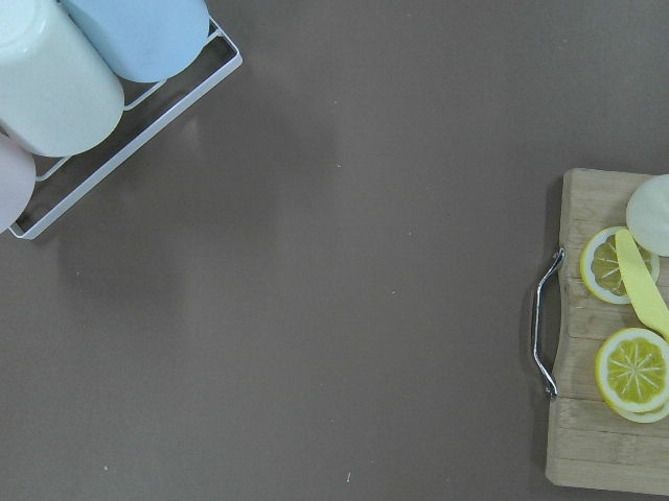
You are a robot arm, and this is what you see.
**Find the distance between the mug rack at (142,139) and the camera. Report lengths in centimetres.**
About 37cm.

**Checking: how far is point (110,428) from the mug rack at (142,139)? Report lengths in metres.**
About 0.22m.

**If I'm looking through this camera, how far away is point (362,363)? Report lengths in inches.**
About 14in.

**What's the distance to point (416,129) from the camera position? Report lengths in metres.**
About 0.38m.

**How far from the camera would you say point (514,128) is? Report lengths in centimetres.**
About 38cm.

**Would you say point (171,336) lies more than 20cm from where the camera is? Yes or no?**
Yes.

